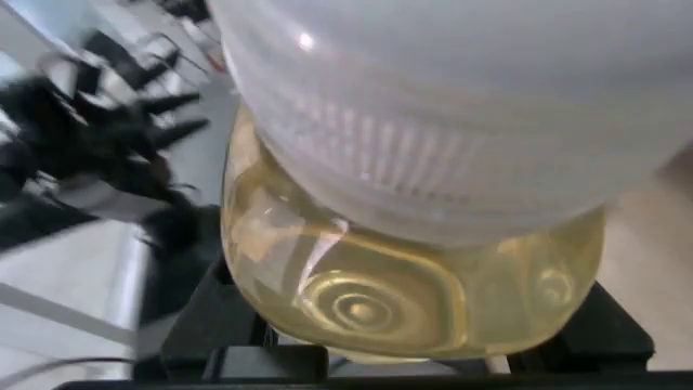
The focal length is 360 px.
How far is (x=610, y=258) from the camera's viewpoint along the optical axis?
38.9 centimetres

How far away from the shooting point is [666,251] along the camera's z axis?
0.371m

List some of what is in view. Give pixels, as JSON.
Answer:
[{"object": "ribbed white cap", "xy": [455, 120]}]

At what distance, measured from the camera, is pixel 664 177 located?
1.365 feet
